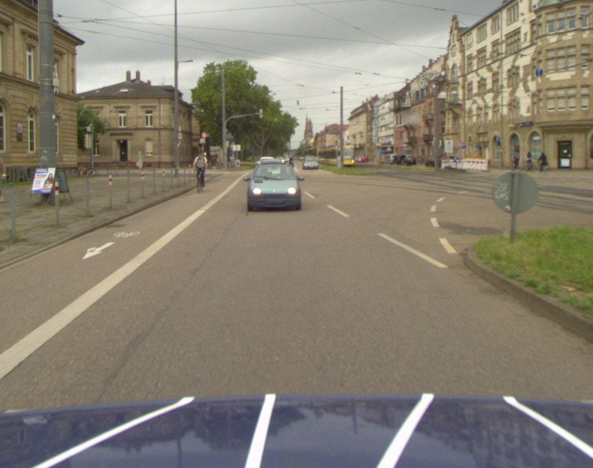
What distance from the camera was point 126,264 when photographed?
7.61 metres

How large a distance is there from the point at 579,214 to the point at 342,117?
35806mm

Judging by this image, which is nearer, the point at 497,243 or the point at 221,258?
the point at 221,258

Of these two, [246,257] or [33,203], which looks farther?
[33,203]

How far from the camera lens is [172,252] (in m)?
8.56

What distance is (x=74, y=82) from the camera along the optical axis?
32.6 m

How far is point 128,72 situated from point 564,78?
53710 millimetres

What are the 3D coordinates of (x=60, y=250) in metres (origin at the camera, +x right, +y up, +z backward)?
(-4.52, -0.29, -8.75)

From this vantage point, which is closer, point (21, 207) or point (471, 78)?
point (21, 207)

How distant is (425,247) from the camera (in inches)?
336

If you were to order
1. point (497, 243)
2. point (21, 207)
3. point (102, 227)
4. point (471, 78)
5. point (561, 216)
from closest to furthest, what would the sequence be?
point (497, 243), point (102, 227), point (561, 216), point (21, 207), point (471, 78)

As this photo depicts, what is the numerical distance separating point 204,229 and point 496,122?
52770 mm

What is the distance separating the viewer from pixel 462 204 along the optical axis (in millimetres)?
15443

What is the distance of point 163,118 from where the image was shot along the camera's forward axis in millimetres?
59786

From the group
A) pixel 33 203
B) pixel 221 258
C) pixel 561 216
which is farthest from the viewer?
pixel 33 203

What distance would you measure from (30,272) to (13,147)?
71.0 feet

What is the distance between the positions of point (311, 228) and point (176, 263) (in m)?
4.02

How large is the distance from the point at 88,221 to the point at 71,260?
4.43 m

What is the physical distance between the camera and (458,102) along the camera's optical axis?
64.5m

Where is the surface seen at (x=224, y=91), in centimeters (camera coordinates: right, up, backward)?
(-1118, 2190, -6843)

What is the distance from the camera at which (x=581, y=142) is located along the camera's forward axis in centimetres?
4286

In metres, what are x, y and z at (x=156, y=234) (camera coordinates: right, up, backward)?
(-3.24, 0.02, -10.62)

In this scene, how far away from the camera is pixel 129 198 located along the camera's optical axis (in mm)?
18303
